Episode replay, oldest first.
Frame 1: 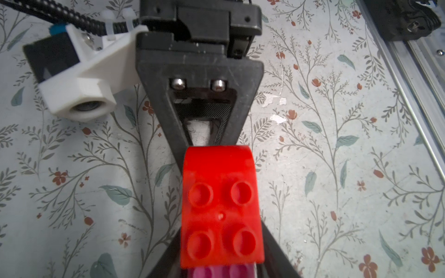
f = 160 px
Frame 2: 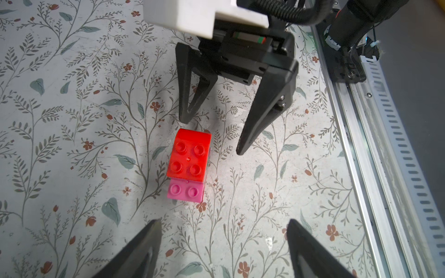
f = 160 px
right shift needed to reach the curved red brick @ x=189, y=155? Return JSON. {"value": false}
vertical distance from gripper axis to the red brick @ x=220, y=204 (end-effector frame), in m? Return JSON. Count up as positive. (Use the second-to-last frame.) {"up_m": 0.036}
